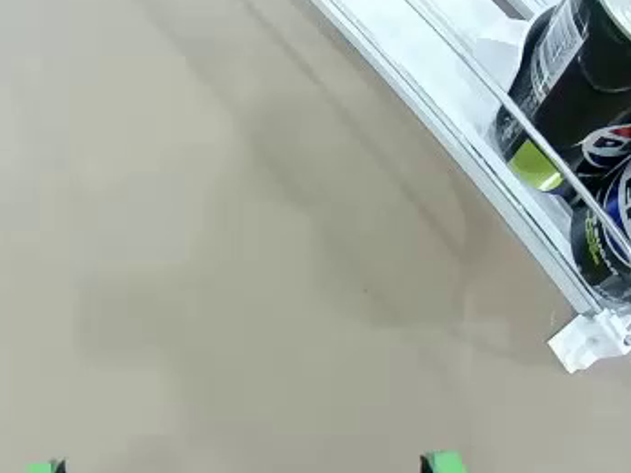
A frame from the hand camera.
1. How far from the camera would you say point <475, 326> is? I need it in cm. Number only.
26.1
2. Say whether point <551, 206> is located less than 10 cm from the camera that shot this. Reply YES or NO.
NO.
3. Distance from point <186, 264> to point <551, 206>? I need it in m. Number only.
0.153
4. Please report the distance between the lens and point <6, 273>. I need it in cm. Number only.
26.7
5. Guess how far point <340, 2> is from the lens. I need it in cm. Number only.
28.4
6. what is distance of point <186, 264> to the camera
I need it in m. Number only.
0.267
